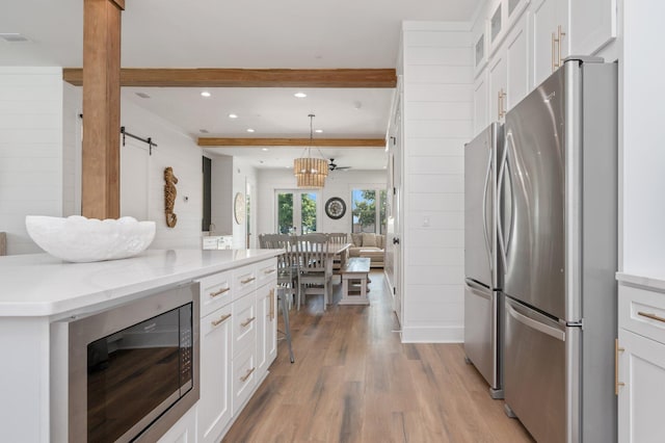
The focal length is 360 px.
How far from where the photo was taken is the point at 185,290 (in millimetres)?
1338

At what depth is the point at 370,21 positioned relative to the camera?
134 inches

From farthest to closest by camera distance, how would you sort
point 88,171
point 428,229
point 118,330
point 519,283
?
1. point 428,229
2. point 88,171
3. point 519,283
4. point 118,330

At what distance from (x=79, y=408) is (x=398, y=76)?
4.14 metres

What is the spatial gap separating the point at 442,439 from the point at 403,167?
2327 millimetres

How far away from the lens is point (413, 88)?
343 cm

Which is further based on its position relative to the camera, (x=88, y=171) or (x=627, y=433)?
(x=88, y=171)

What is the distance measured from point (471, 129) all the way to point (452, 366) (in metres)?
2.12

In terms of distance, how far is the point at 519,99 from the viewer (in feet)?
7.83

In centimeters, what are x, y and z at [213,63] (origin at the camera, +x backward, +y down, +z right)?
(-436, -190, -143)

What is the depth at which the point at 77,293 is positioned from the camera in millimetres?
847

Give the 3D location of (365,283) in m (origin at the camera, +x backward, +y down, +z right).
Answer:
(-5.02, 0.86, 0.45)

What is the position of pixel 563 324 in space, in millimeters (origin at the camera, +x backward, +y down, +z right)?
(-1472, 421, 941)

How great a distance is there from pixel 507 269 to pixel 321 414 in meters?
1.32

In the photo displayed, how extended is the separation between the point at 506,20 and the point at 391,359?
269 centimetres

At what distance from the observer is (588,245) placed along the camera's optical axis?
4.72 ft

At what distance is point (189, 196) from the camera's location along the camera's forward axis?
755cm

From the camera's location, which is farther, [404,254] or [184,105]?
[184,105]

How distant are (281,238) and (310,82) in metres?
2.03

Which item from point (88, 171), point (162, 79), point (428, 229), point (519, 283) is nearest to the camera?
point (519, 283)

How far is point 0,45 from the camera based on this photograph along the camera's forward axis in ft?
12.8

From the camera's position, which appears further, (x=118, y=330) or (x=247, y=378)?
(x=247, y=378)

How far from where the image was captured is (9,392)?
77 cm
